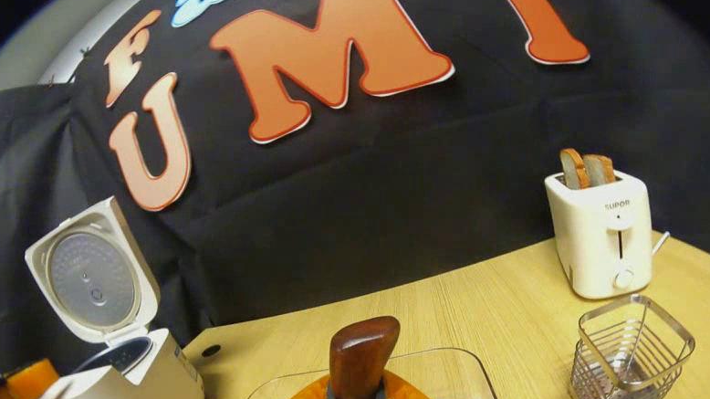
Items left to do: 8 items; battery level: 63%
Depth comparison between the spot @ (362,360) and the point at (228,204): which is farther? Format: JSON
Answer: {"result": "point at (228,204)"}
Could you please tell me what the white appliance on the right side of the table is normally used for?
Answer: It is normally used for toasting slices of bread.
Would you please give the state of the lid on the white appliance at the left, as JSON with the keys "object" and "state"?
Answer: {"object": "lid", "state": "open"}
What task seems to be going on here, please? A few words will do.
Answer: Preparing food, perhaps
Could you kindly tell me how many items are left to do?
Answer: There are 8 items left to do.
